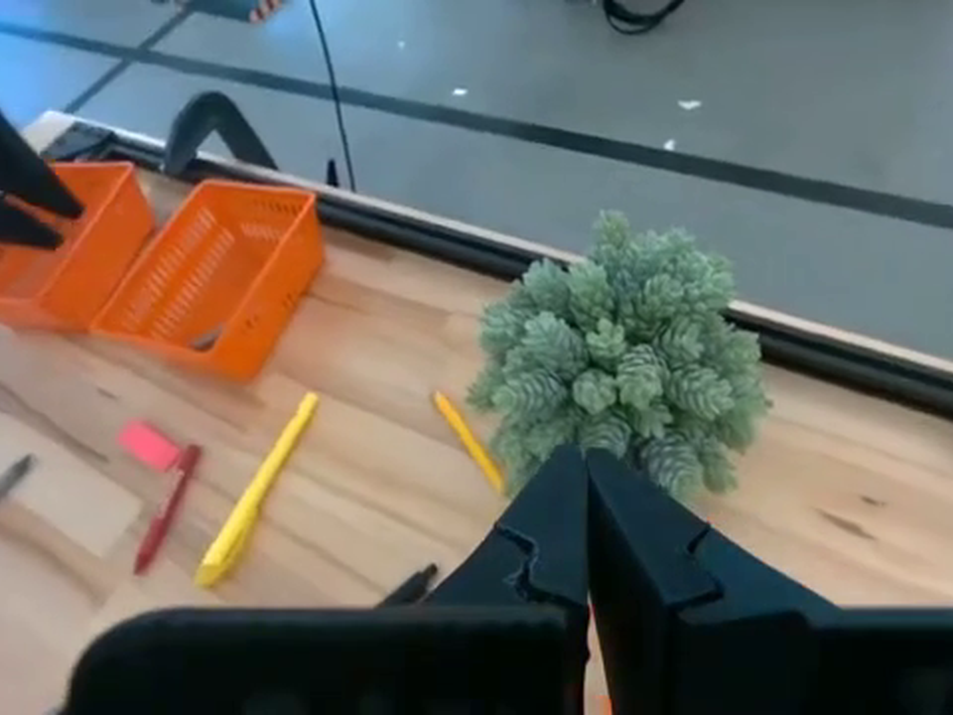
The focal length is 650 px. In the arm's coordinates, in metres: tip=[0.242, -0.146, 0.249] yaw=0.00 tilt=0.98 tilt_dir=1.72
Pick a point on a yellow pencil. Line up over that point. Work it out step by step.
Yellow pencil: at (225, 549)
Spot straight below the gripper: (660, 690)
Error right in the picture: about -0.252 m
Error up in the picture: about 0.081 m
Picture right, in the arm's axes = (cos(yaw), sin(yaw)) = (cos(0.00), sin(0.00)) = (1.000, 0.000)
Picture up, in the arm's axes = (-sin(yaw), cos(yaw)) = (0.000, 1.000)
Move = error right * picture right + error up * picture up = -0.252 * (1.000, 0.000) + 0.081 * (0.000, 1.000) = (-0.252, 0.081) m
New position = tip + move = (0.242, -0.146) + (-0.252, 0.081) = (-0.010, -0.065) m
Distance to move = sqrt((-0.252)^2 + 0.081^2) = 0.265 m
Lined up before moving (within 0.02 m)? 0.265 >= 0.02, so no
